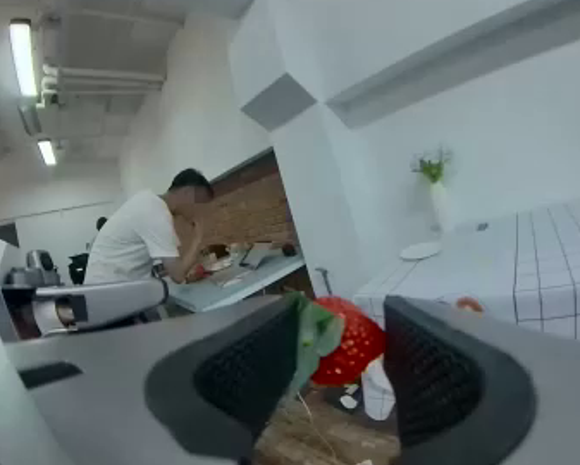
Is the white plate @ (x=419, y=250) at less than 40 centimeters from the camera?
no

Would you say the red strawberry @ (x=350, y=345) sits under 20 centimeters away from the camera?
yes

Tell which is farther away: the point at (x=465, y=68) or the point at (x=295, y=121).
the point at (x=295, y=121)

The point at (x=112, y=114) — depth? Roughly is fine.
about 302 centimeters

